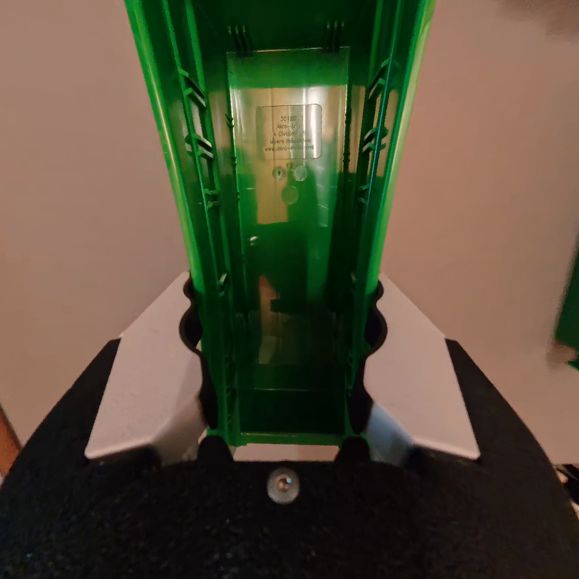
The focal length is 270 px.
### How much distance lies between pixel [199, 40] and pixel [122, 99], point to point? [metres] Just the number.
0.139

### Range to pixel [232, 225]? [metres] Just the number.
0.173

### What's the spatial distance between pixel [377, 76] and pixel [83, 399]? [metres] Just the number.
0.162

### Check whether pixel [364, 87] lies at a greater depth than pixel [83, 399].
Yes

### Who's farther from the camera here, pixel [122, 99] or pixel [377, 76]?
pixel [122, 99]

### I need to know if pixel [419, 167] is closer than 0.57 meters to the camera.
Yes

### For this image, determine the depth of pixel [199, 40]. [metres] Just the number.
0.133

